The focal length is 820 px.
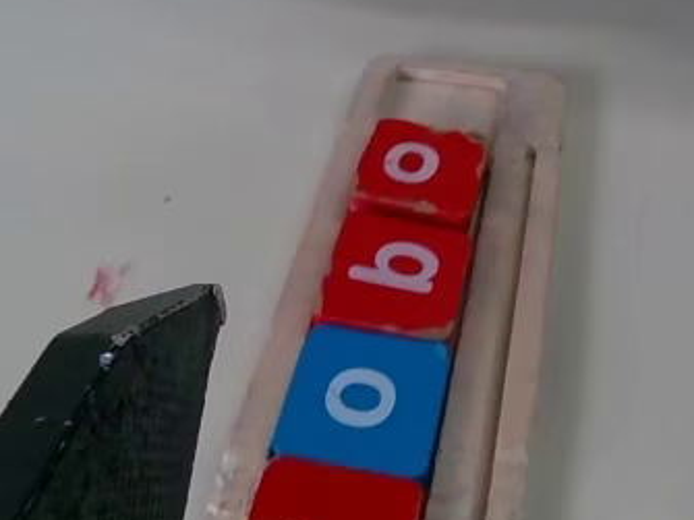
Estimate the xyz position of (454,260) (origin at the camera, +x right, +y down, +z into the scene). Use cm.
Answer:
(2.5, 0.0, 18.7)

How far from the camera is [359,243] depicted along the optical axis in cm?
19.1

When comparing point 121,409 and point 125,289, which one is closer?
point 121,409

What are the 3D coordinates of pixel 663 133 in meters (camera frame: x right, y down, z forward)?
(0.090, -0.036, 0.224)

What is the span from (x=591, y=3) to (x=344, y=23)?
0.082 metres

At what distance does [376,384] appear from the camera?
0.556 feet

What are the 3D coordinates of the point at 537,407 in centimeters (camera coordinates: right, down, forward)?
(4.2, 3.2, 17.6)

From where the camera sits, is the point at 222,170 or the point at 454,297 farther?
the point at 222,170

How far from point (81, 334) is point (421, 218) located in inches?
4.94

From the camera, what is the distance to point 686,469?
0.538 ft

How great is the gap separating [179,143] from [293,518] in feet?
0.393

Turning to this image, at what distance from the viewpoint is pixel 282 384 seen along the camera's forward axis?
0.576ft

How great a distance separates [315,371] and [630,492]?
6.9cm

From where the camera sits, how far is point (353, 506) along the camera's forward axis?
0.154 meters

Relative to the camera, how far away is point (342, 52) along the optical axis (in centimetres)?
25.4

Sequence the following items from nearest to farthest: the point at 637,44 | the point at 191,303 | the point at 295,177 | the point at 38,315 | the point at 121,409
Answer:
the point at 121,409, the point at 191,303, the point at 38,315, the point at 295,177, the point at 637,44

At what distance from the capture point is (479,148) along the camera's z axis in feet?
0.676

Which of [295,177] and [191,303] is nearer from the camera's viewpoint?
[191,303]

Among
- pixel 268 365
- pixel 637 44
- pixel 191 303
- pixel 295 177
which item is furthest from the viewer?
pixel 637 44

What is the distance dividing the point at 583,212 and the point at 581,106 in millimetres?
41

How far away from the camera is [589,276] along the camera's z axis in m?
0.196

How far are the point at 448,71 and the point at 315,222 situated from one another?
6.6 cm

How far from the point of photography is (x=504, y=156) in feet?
0.707
